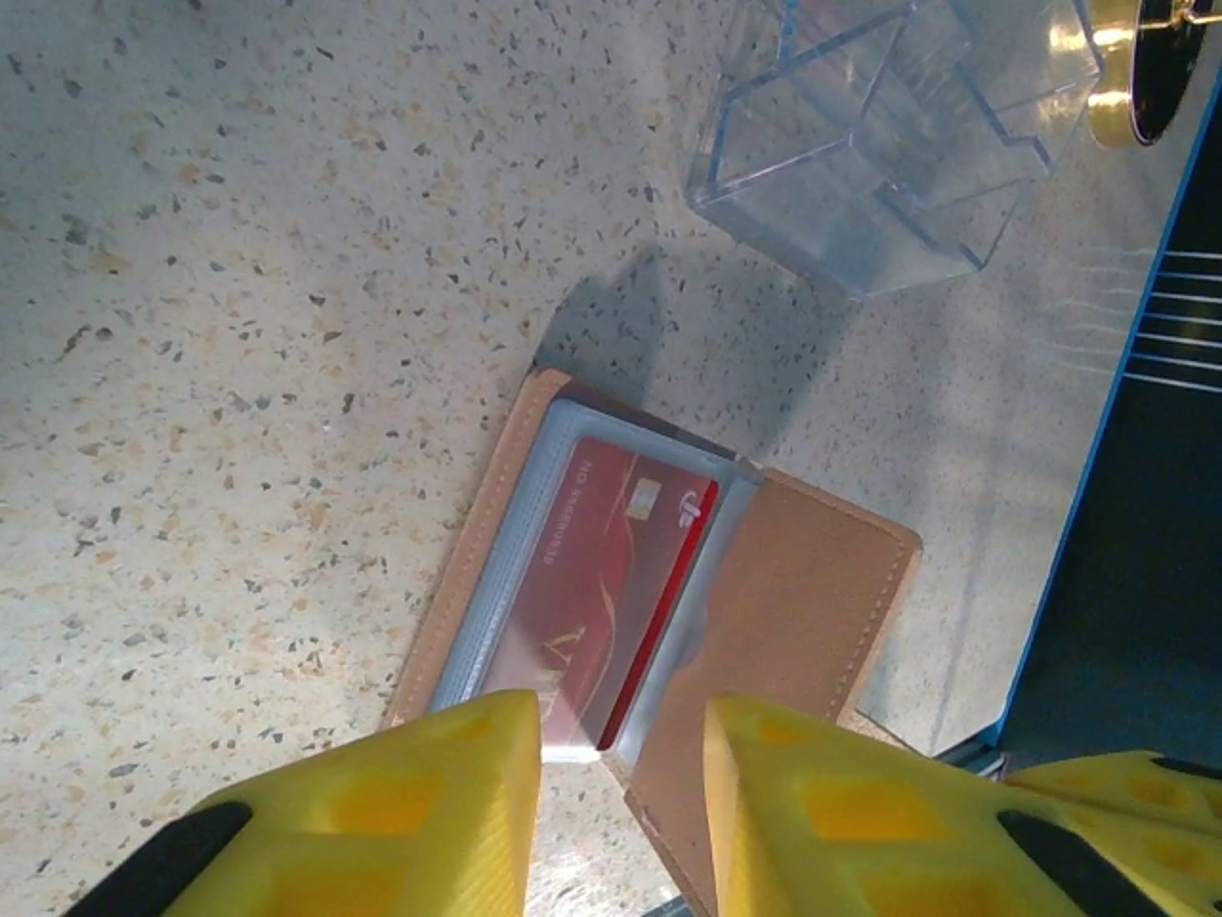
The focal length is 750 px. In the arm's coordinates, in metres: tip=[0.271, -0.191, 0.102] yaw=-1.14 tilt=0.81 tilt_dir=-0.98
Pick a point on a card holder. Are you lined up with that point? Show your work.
Card holder: at (793, 612)
Where the gripper would land if lowered vertically: (305, 516)
Gap right in the image ≈ 0.086 m
Gap up in the image ≈ -0.033 m
Image right, in the arm's axes = (cos(yaw), sin(yaw)) = (cos(-1.14), sin(-1.14)) = (0.418, -0.909)
Image up, in the arm's axes = (-sin(yaw), cos(yaw)) = (0.909, 0.418)
Move = gap right · image right + gap up · image up = 0.086 · (0.418, -0.909) + (-0.033) · (0.909, 0.418) = (0.006, -0.092) m
New position = tip + move = (0.271, -0.191) + (0.006, -0.092) = (0.277, -0.283) m
Distance to move = √(0.006² + (-0.092)²) = 0.092 m
Lined up (within 0.02 m)? 0.092 ≥ 0.02, so no
